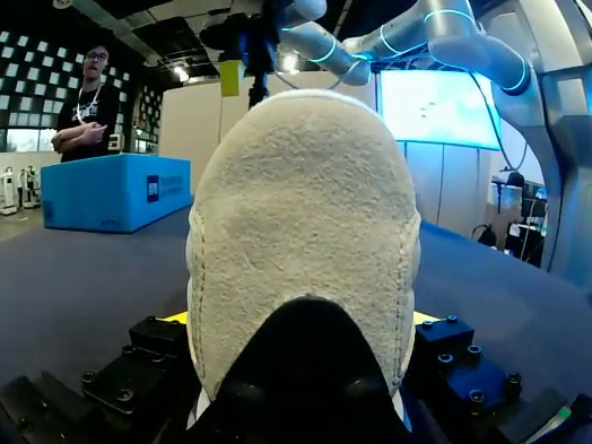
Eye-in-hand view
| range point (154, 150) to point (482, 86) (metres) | 6.19 |
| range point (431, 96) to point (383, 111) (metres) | 0.45 |
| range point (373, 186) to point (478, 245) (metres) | 0.42 |
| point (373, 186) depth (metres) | 0.06 |
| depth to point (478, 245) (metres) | 0.34 |
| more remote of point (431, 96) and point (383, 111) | point (383, 111) |
